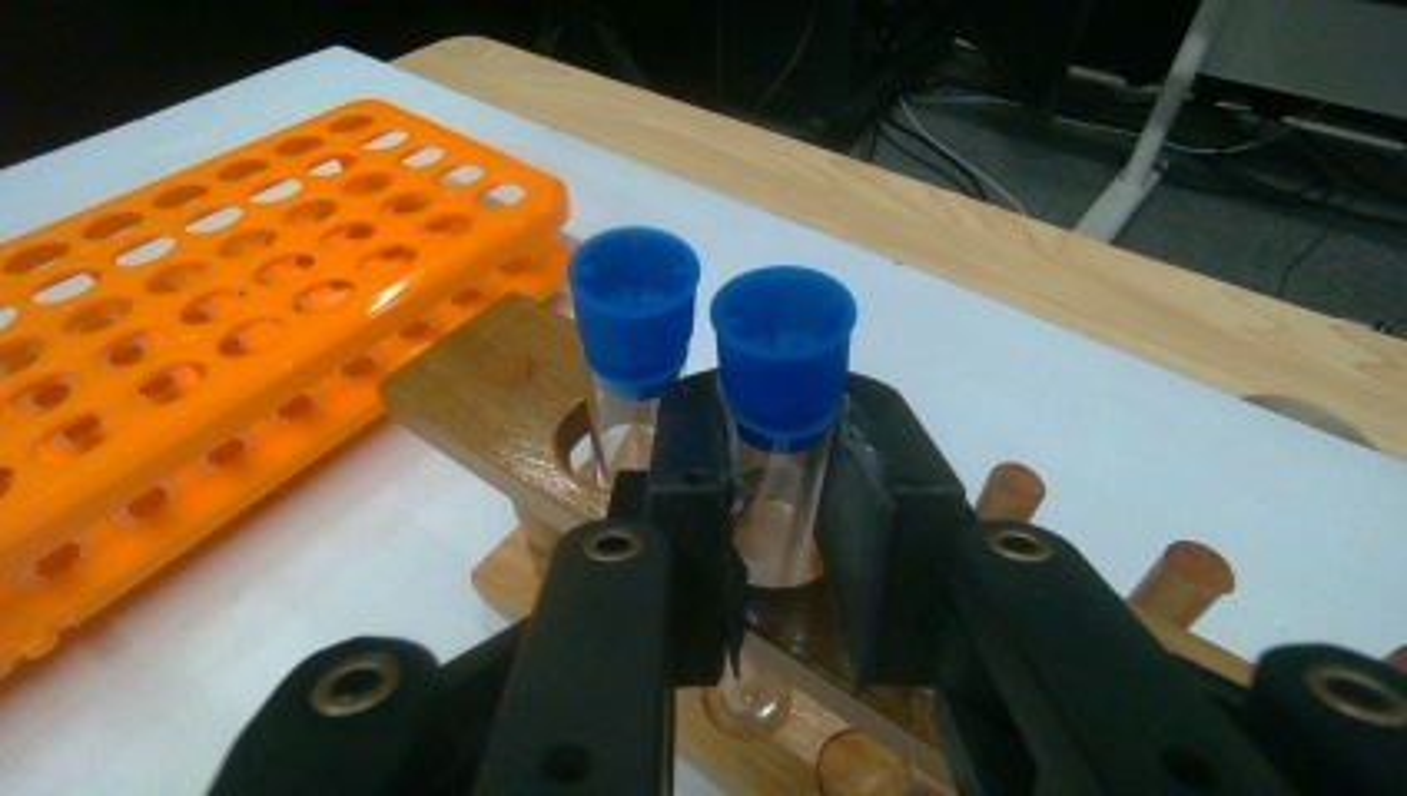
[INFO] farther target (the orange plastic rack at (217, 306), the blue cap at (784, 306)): the orange plastic rack
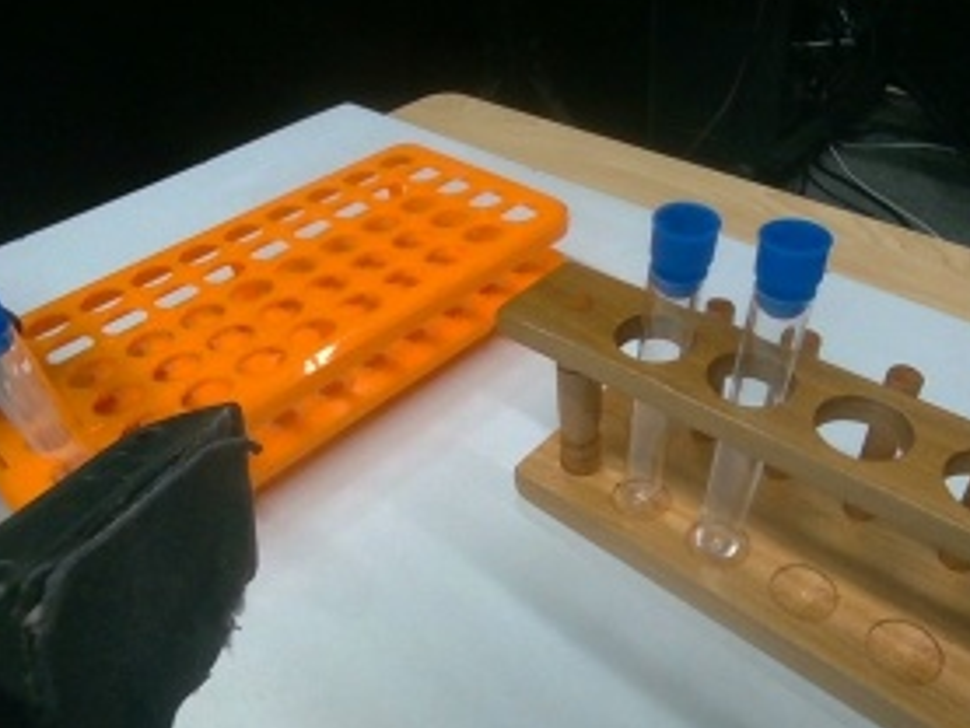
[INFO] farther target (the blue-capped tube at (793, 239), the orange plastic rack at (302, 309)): the orange plastic rack
